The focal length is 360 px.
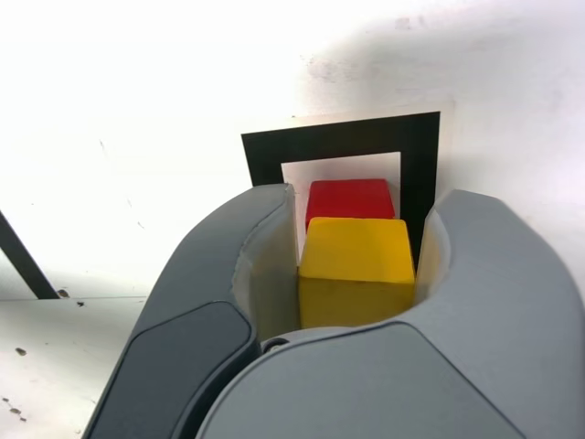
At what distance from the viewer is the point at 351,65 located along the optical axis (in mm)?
159

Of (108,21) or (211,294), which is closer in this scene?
(211,294)

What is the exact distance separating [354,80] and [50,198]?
7.59 inches

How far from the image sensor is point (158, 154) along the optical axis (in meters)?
0.194

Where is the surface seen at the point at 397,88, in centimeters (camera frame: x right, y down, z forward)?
(4.9, -6.0, 16.2)

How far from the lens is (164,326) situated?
0.072 metres

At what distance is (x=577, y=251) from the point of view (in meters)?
0.196

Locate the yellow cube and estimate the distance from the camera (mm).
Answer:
(355,268), 120 mm

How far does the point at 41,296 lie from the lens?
0.270m

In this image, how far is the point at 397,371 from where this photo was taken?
0.055 m

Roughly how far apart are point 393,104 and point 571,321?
5.01 inches

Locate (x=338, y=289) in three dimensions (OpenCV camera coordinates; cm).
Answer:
(1.6, 2.3, 12.0)

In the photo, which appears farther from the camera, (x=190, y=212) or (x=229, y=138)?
(x=190, y=212)

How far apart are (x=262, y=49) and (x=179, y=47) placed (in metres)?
0.039

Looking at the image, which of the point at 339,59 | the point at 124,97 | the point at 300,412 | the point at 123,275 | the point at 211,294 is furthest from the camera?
the point at 123,275

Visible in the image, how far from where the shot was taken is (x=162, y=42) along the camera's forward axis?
0.163 meters

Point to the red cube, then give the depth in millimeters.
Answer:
(349, 199), 170 millimeters

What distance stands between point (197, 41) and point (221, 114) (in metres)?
0.034

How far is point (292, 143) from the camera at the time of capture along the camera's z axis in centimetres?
18.2
